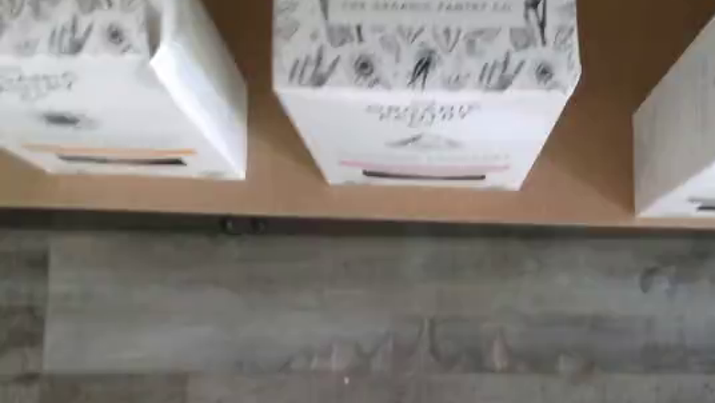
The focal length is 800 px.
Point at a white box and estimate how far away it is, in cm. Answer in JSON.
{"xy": [428, 70], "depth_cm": 31.8}
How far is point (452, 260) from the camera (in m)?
0.566
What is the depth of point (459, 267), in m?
0.565
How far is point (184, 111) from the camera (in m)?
0.374
